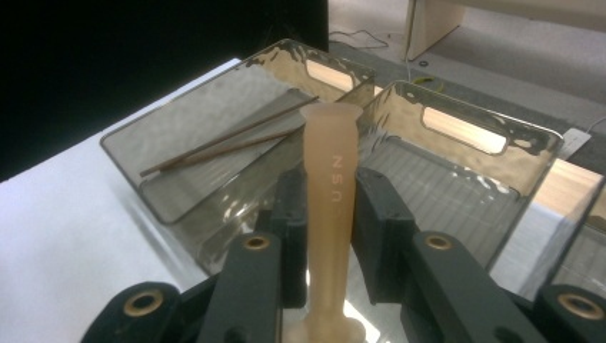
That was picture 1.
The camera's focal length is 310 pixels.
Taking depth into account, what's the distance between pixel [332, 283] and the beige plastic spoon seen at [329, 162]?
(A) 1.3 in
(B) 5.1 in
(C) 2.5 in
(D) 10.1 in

A

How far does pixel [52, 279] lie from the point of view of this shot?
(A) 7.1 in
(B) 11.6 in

B

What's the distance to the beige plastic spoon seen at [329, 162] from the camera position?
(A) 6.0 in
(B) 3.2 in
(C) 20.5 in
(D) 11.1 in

B

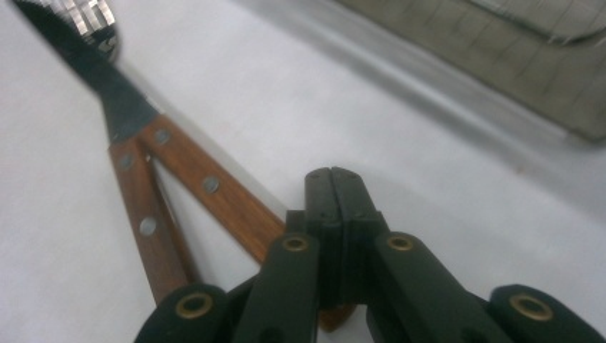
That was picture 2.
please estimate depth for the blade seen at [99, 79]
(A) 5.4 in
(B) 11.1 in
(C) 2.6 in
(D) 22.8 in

A

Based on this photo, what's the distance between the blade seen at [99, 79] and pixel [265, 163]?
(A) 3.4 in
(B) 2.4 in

A

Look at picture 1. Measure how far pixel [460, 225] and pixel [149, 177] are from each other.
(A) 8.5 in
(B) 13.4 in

B

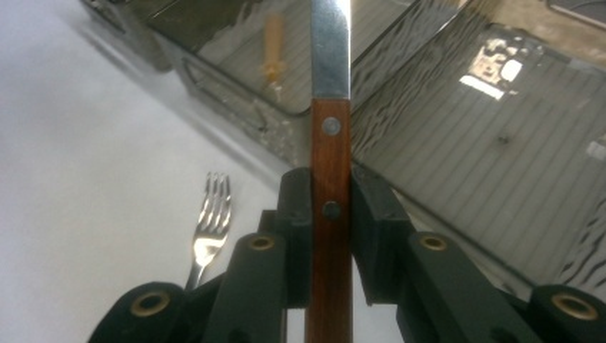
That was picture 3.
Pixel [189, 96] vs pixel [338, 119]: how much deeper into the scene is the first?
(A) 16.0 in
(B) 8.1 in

B

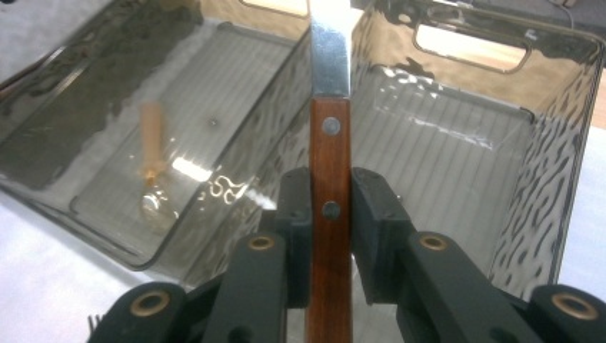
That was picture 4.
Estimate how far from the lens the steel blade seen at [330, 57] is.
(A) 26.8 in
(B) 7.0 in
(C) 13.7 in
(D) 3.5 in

D

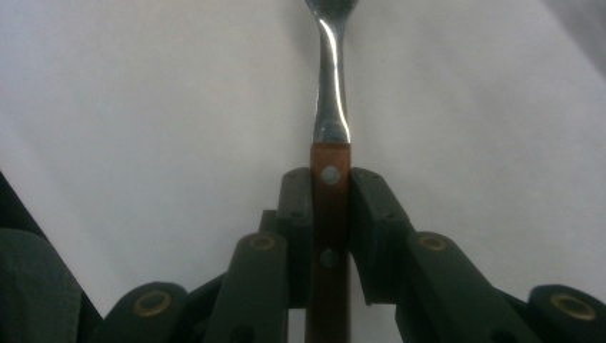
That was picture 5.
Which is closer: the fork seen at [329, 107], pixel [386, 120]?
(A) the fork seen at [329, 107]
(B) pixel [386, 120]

A

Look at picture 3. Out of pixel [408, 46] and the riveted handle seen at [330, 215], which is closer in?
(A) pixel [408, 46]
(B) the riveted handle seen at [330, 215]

B

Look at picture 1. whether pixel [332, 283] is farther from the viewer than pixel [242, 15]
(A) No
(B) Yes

A

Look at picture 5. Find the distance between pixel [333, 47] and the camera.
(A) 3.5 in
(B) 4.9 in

A

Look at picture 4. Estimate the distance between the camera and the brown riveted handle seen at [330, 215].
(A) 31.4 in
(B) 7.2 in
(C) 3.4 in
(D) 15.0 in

C

